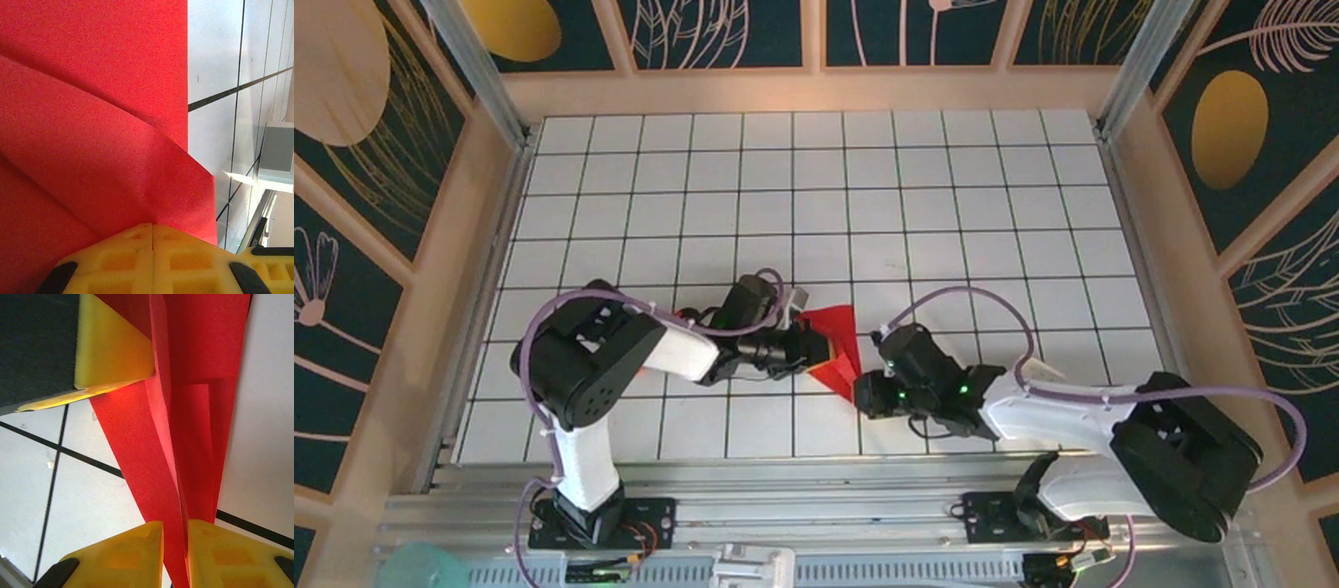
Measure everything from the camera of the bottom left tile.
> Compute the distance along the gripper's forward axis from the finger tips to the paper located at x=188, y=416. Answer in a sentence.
The approach depth from the fingertips to the paper located at x=188, y=416 is about 3.5 cm.
